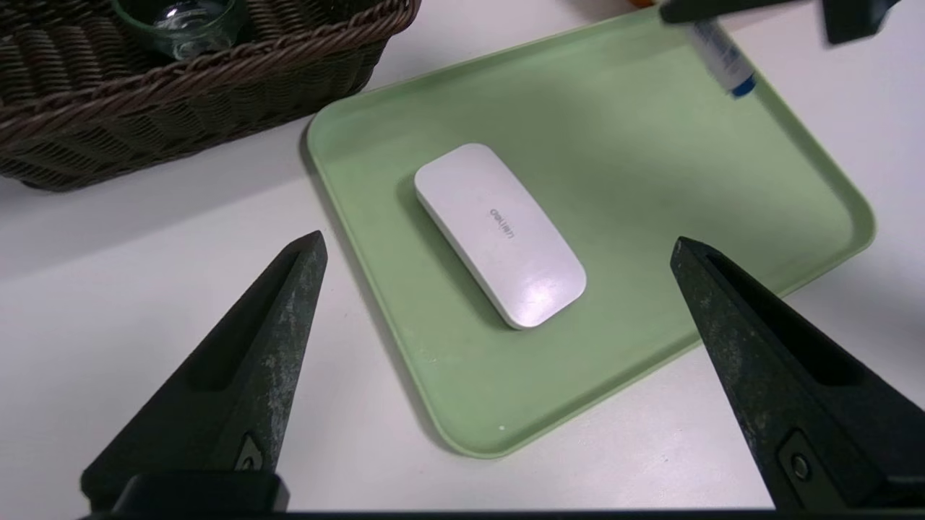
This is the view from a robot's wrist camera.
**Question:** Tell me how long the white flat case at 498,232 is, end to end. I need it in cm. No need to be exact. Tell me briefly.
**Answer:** About 13 centimeters.

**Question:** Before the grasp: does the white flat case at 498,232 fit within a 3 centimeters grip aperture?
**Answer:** Nope.

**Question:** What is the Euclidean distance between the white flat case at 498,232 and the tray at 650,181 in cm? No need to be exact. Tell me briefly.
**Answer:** roughly 15 centimeters

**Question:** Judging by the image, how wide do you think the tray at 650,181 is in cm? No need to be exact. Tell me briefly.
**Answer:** I'd say 27 centimeters.

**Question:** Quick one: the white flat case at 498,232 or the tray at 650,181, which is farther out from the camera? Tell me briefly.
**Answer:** The tray is farther.

